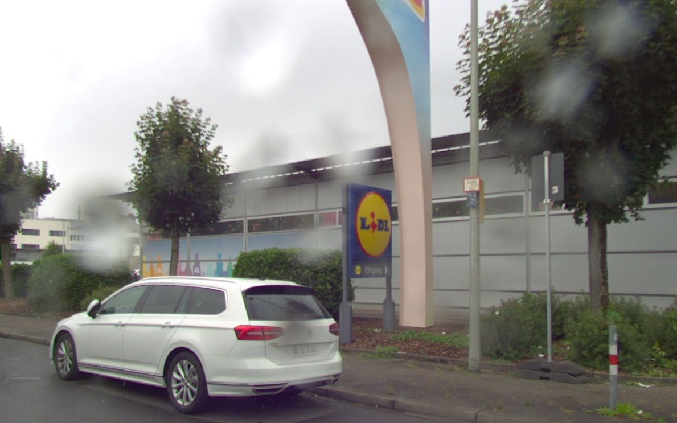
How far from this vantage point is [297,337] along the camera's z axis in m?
5.78

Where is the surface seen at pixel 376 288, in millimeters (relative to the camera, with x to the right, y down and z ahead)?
(1226, 2464, 18667)

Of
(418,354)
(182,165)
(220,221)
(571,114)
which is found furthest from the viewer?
(220,221)

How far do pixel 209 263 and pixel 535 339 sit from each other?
17.5 m

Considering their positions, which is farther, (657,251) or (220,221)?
(220,221)

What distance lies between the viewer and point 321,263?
1366cm

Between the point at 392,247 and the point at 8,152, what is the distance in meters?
20.0

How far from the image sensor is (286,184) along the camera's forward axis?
21547 millimetres

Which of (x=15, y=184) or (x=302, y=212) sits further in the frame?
(x=15, y=184)

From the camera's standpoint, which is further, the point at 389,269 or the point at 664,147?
the point at 389,269

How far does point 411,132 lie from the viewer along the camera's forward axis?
1265cm

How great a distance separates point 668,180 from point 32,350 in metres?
12.1

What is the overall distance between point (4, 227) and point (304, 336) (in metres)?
22.4

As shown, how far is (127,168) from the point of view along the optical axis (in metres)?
16.3

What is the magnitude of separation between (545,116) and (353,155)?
31.8ft

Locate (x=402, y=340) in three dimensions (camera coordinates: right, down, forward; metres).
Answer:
(1.18, 2.32, 10.49)

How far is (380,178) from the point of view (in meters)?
19.0

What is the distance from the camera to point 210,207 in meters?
17.3

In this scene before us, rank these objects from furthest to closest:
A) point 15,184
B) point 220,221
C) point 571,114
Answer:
point 15,184 → point 220,221 → point 571,114

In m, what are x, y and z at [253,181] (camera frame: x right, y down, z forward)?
(-3.39, -1.15, 22.39)

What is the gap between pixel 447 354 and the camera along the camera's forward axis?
9.24 meters

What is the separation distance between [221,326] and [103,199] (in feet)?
77.4

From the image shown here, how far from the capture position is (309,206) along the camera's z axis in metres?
20.7
